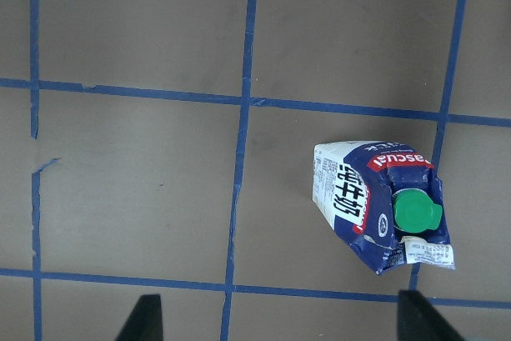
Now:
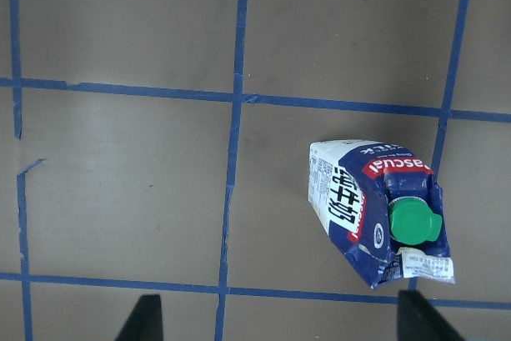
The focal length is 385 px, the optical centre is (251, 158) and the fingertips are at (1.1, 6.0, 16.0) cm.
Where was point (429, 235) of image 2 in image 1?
[430, 223]
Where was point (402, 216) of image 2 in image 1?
[404, 206]
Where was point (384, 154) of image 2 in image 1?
[387, 150]
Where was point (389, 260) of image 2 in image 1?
[393, 247]
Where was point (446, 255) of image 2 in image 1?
[446, 242]
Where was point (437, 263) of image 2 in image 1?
[438, 250]
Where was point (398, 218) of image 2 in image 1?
[401, 207]
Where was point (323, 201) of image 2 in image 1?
[329, 197]
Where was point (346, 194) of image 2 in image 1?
[351, 189]
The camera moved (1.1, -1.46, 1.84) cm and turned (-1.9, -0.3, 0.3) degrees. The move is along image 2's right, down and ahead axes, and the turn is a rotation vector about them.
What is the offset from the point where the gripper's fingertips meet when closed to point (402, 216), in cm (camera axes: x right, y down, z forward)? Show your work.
In image 1: (404, 206)
Lens distortion: small
With the camera's turn undone = (404, 206) rotated by (1.9, 0.3, -0.3) degrees = (406, 192)
Parallax in y = 192 - 216 = -24 px
Pixels from centre = 192 - 158 = 34 px
Depth = (focal length × move down - pixels from centre × move ahead) / parallax = (385 × (-1.46) - 34 × 1.84) / (-24) = (-562.1 - 62.56) / (-24) = -624.66 / (-24) = 26.0 cm
Right of the camera = (x - centre x) × depth / focal length = (402 - 251) × 26.0 / 385 = 10.2 cm
Down from the camera = (y - centre y) × depth / focal length = (216 - 158) × 26.0 / 385 = 3.9 cm
From the fingertips = (right, down, depth) - fingertips = (10.2, 3.9, 26.0) - (1.1, 6.0, 16.0) = (9.1, -2.1, 10.0) cm
Would closing now pinch that exact spot? no
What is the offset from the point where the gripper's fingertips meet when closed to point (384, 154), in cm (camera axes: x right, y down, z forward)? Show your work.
In image 1: (387, 150)
Lens distortion: small
With the camera's turn undone = (387, 150) rotated by (1.9, 0.3, -0.3) degrees = (389, 136)
Parallax in y = 136 - 154 = -18 px
Pixels from centre = 136 - 158 = -22 px
Depth = (focal length × move down - pixels from centre × move ahead) / parallax = (385 × (-1.46) - (-22) × 1.84) / (-18) = (-562.1 - (-40.48)) / (-18) = -521.62 / (-18) = 29.0 cm
Right of the camera = (x - centre x) × depth / focal length = (384 - 251) × 29.0 / 385 = 10.0 cm
Down from the camera = (y - centre y) × depth / focal length = (154 - 158) × 29.0 / 385 = -0.3 cm
From the fingertips = (right, down, depth) - fingertips = (10.0, -0.3, 29.0) - (1.1, 6.0, 16.0) = (8.9, -6.3, 13.0) cm
Would closing now pinch that exact spot? no
